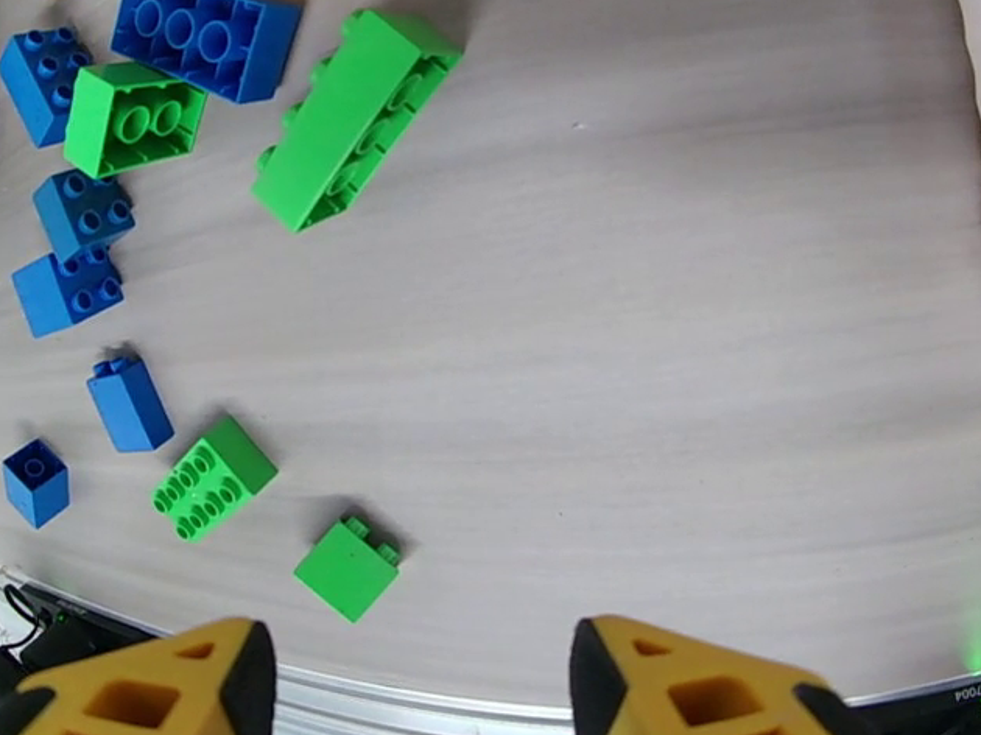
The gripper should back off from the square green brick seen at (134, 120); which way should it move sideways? Right
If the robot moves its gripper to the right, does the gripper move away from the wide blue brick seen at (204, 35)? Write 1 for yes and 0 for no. 1
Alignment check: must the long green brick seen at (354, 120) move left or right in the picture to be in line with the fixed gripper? Right
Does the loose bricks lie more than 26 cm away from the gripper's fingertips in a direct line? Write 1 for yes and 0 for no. 0
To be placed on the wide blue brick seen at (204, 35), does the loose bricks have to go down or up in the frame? Up
